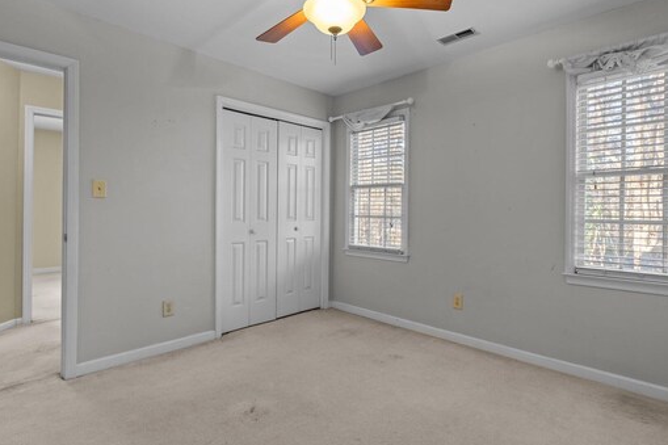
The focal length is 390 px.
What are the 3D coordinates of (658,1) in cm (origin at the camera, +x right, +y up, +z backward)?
(203, 138, -232)

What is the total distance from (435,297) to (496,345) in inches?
25.7

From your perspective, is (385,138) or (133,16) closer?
(133,16)

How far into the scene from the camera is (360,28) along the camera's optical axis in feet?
7.01

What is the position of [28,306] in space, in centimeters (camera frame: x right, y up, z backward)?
(-294, -80, -393)

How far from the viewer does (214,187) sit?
3.50m

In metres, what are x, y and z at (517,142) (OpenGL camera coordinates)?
(1.44, 0.63, -2.98)

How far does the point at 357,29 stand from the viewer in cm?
215

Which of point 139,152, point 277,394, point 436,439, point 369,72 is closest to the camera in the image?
point 436,439

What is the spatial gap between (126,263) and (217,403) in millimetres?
1315

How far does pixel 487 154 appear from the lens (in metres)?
3.17

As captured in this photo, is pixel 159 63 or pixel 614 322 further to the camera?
pixel 159 63

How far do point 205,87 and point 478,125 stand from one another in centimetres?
236

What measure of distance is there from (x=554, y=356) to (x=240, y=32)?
3.35 metres

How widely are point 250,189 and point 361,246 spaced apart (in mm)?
1316

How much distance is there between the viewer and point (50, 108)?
397 centimetres

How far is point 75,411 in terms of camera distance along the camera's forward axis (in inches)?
90.1

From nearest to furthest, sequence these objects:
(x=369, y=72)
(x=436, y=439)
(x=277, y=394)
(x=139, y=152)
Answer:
(x=436, y=439), (x=277, y=394), (x=139, y=152), (x=369, y=72)

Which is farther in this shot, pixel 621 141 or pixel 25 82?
pixel 25 82

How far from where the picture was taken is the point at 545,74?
2.81 m

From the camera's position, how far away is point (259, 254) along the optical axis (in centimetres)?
396

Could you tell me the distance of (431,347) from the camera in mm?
3287

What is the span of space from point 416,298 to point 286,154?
198cm
